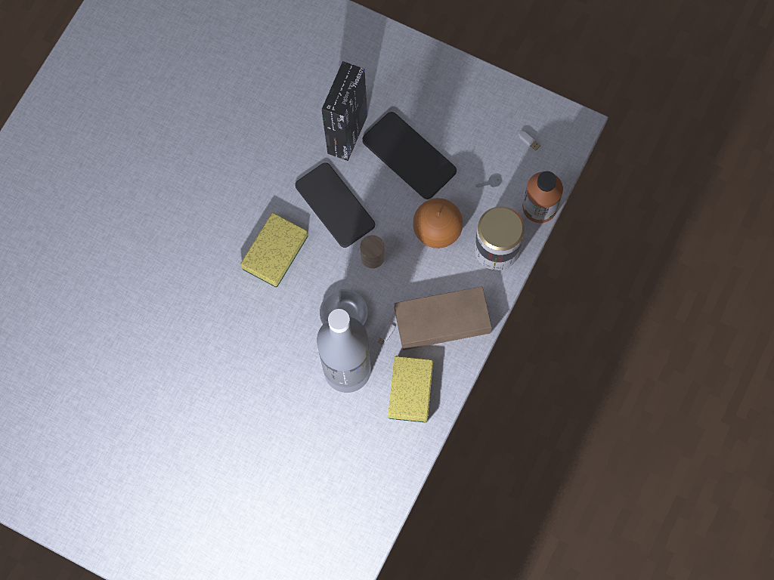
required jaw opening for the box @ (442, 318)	8 cm.
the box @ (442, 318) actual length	15 cm.
